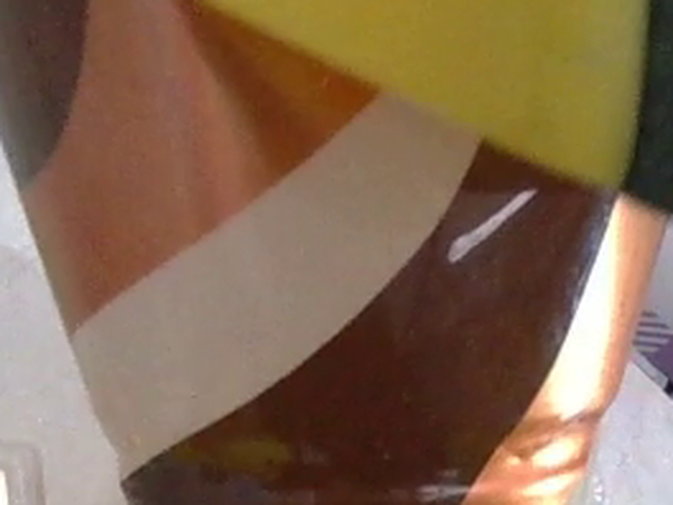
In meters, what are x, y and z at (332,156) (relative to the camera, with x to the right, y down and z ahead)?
(0.000, -0.005, 0.056)

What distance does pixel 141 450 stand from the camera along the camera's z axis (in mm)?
68

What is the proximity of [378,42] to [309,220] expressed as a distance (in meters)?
0.018

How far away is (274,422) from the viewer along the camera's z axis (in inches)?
2.45

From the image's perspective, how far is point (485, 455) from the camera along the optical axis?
0.063m

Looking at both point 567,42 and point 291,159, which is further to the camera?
point 291,159

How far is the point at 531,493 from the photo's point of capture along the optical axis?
0.066 metres

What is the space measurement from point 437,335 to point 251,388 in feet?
0.039

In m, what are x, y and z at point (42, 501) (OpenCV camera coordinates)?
(-0.098, 0.084, 0.351)

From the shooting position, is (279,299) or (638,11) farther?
(279,299)

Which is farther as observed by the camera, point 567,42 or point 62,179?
point 62,179

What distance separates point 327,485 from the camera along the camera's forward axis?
0.063 meters

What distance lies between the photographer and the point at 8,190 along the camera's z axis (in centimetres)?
49.1

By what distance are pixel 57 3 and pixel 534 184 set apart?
0.090ft

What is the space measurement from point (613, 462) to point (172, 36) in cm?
57.5

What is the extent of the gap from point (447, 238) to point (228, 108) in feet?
0.045

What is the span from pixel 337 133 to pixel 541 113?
0.066 ft

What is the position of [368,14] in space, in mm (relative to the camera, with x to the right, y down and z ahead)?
(1, -9, 41)

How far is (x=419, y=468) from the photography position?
63 mm

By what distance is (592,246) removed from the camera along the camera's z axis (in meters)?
0.061

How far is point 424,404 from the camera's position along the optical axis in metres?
0.061
